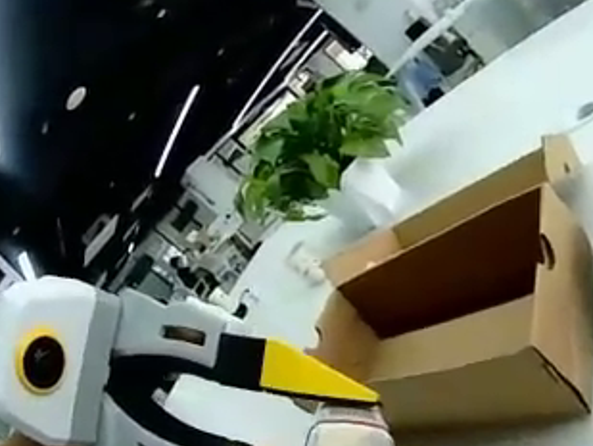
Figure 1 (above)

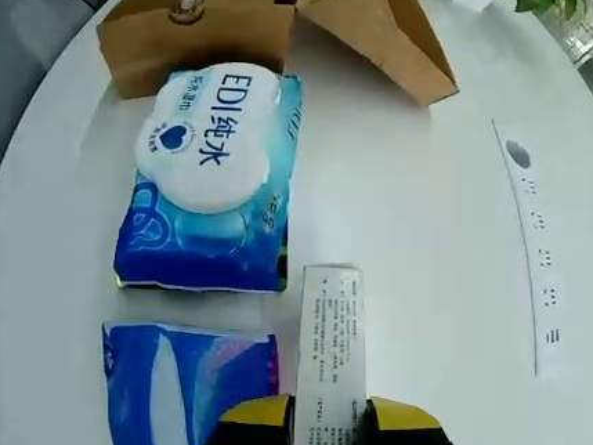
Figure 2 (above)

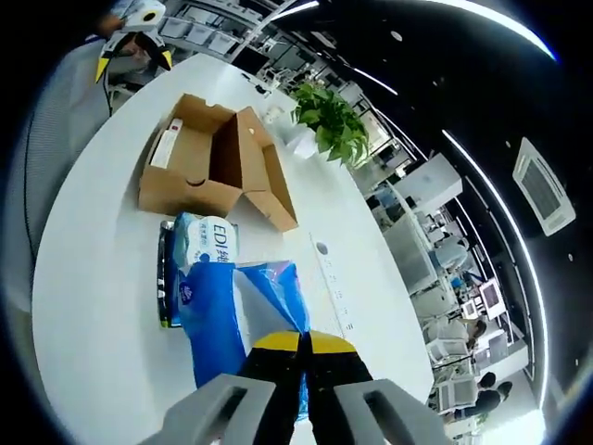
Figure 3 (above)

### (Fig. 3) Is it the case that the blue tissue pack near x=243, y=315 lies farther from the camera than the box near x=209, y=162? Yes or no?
No.

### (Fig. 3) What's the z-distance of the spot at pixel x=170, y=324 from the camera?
179 mm from the camera.

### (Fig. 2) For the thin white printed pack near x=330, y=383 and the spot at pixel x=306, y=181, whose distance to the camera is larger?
The spot at pixel x=306, y=181 is deeper.

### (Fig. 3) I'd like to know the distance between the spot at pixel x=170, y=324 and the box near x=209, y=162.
Roughly 334 mm.

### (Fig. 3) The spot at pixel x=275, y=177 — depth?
The depth is 469 mm.

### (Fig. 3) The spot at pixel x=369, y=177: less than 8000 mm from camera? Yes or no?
Yes.

